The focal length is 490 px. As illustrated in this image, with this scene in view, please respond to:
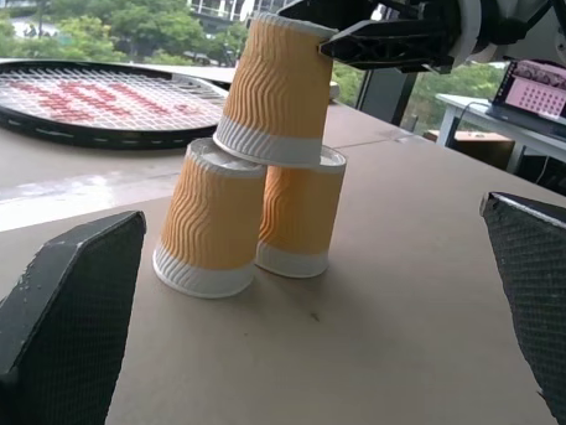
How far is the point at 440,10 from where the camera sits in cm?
31.0

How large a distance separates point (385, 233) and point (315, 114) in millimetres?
180

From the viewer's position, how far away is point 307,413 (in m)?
0.234

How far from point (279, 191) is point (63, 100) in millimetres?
318

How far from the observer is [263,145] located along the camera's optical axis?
0.290 m

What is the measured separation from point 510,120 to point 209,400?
1308 millimetres

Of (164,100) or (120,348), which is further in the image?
(164,100)

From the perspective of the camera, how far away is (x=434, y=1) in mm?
310

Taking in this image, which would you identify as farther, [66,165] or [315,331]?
[66,165]

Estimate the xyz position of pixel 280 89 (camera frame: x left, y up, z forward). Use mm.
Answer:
(2, 72, 284)

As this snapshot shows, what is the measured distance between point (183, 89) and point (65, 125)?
256 mm

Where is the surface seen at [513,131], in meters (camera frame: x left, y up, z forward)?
(-0.586, 0.206, 1.253)

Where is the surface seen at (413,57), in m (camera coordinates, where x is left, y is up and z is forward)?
(-0.085, 0.101, 0.318)

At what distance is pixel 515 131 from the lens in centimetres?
124.5

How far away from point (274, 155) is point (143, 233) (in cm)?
19.3

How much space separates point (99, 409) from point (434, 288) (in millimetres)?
334

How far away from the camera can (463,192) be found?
605mm

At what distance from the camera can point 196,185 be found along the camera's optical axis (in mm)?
289

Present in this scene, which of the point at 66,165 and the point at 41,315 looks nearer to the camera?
the point at 41,315

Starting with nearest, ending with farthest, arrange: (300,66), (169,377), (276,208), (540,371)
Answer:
(540,371) < (169,377) < (300,66) < (276,208)

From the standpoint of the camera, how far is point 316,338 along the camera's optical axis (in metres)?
0.287

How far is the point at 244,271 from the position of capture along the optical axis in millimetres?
306

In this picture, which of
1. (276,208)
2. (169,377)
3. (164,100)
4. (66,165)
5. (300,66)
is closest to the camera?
(169,377)
